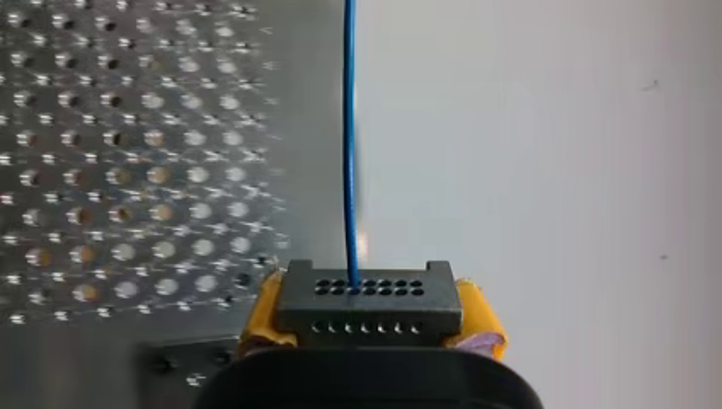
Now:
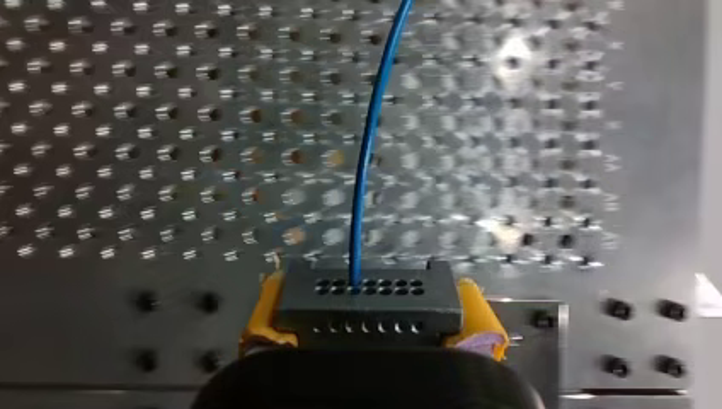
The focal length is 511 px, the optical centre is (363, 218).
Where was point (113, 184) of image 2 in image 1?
out of view
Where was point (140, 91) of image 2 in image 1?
out of view
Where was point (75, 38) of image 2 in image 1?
out of view
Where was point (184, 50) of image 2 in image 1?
out of view
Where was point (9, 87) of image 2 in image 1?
out of view
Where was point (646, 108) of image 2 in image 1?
[305, 155]
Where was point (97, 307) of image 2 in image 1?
out of view
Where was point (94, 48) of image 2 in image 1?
out of view
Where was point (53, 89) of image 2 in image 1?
out of view
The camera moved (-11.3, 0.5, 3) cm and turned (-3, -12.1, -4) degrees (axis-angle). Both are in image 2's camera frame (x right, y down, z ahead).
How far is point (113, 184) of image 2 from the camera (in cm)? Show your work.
In image 1: out of view, so can't triangulate
Depth: about 25.3 cm
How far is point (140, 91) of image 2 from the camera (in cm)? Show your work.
In image 1: out of view, so can't triangulate
Depth: about 25.1 cm
